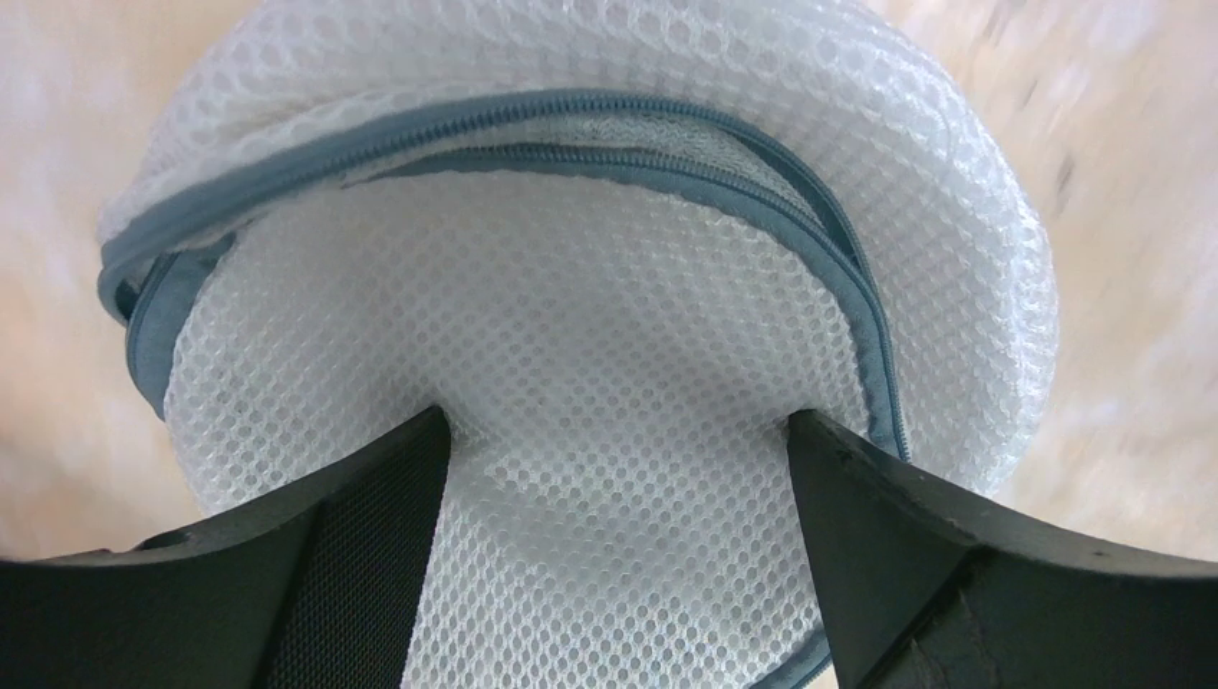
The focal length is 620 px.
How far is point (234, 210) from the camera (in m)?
0.111
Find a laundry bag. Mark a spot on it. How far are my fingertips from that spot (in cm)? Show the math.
Where the fingertips would meet: at (619, 425), depth ≈ 14.9 cm
Laundry bag: at (628, 226), depth ≈ 11.9 cm
Ahead = object depth − fingertip depth = 11.9 − 14.9 = -3.0 cm
Right of the fingertips ≈ 0.2 cm
Down from the fingertips ≈ -4.2 cm
Straight-line distance = √(ahead² + right² + down²) = √((-3.0)² + 0.2² + (-4.2)²) = 5.2 cm
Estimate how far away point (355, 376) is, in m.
0.133
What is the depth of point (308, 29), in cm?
9.9
